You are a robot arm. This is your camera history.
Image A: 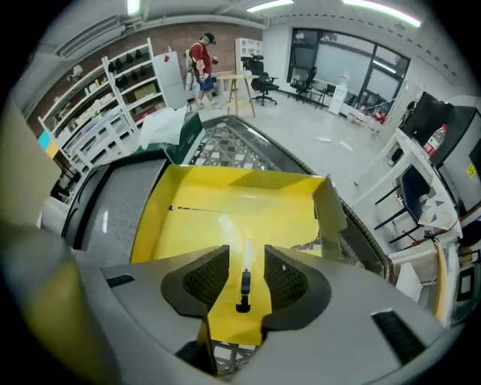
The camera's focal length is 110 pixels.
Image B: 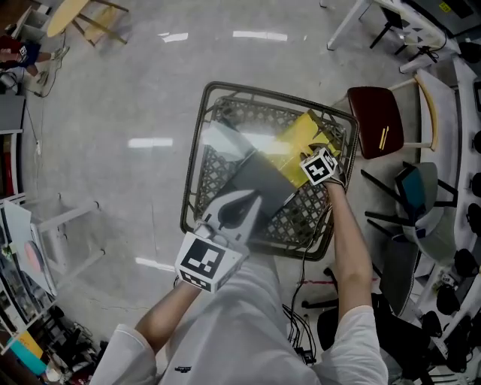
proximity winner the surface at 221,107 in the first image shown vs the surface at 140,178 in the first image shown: surface at 140,178 in the first image shown
